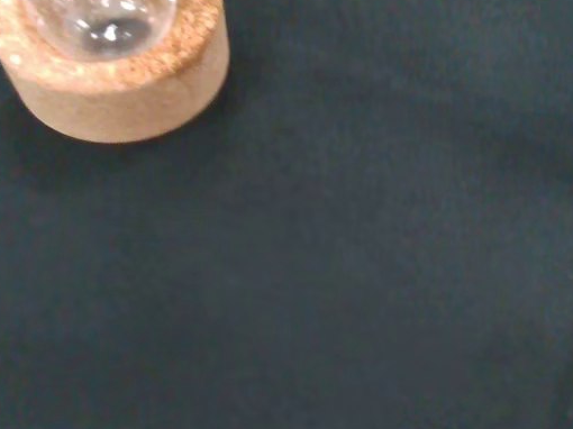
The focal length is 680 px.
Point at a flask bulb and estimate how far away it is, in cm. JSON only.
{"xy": [100, 3], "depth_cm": 22.9}
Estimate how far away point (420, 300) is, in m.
0.225
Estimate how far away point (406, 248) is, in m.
0.233
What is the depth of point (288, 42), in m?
0.271
